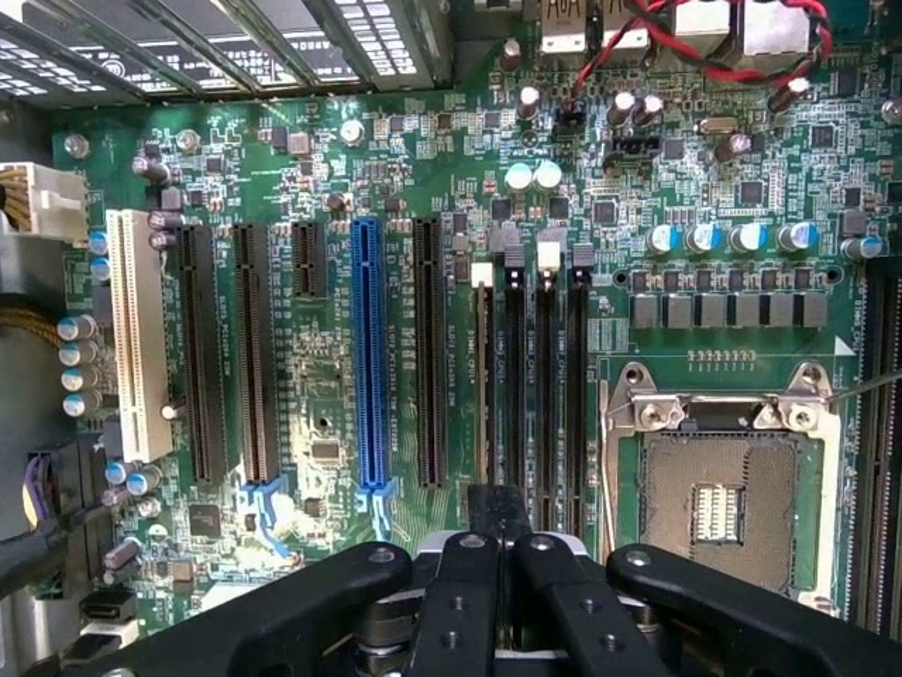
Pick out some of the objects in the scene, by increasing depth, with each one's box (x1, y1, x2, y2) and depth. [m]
- white plastic power connector: [0, 162, 89, 243]; 0.179 m
- green motherboard: [55, 44, 902, 633]; 0.181 m

